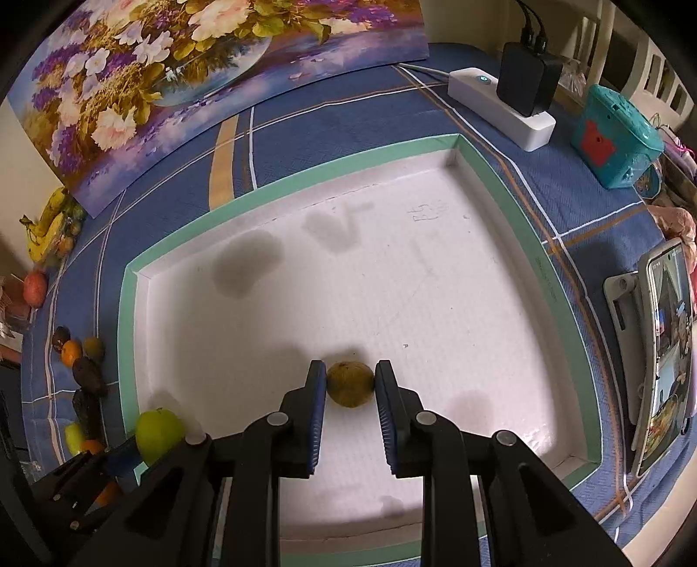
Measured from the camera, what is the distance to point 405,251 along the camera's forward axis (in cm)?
16.0

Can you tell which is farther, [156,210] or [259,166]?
[156,210]

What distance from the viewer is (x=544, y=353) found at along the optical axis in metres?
0.124

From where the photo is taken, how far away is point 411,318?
14.7cm

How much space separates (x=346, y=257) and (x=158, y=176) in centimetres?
29.2

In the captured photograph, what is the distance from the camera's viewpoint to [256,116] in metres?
0.248

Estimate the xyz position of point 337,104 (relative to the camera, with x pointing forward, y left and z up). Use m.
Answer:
(0.226, 0.010, 0.202)

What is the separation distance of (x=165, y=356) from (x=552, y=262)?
0.945 ft

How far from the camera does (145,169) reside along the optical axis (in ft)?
0.899

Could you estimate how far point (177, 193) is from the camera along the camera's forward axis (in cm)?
22.5

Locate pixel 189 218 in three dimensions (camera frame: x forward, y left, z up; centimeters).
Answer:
(20.4, 14.3, 7.2)

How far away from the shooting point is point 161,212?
0.729ft

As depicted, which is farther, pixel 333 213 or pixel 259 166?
pixel 259 166

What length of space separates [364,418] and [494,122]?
0.887 ft

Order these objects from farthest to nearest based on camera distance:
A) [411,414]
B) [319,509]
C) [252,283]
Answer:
1. [252,283]
2. [319,509]
3. [411,414]

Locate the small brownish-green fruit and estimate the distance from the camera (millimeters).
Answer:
(350, 383), 122 millimeters

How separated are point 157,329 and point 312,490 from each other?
0.170 m

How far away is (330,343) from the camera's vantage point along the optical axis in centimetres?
15.1
